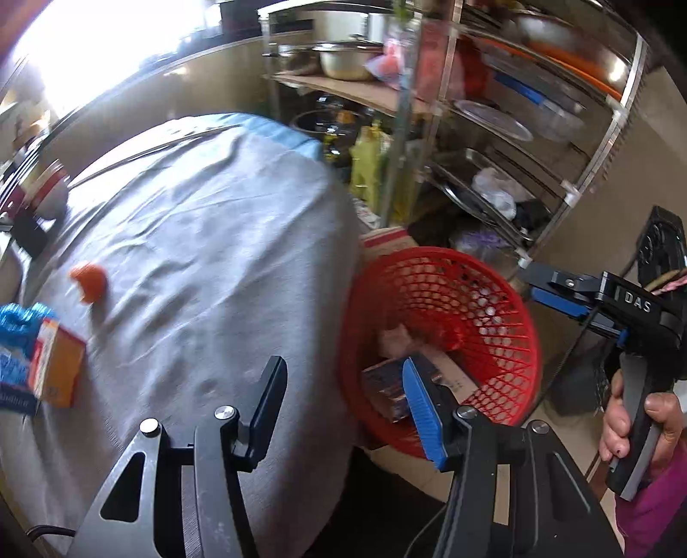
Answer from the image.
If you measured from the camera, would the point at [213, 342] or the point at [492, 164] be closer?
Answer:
the point at [213, 342]
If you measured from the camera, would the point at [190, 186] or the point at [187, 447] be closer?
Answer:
the point at [187, 447]
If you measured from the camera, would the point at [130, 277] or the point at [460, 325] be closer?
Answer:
the point at [130, 277]
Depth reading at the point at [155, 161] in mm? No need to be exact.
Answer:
334 mm
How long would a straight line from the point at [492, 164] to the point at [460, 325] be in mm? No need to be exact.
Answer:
481 mm
